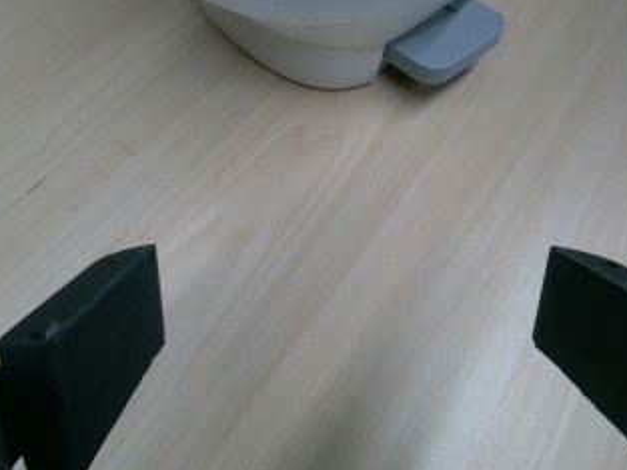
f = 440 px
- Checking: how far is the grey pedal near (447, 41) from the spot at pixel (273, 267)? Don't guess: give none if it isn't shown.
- roughly 6.1 inches
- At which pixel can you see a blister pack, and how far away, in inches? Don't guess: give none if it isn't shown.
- none
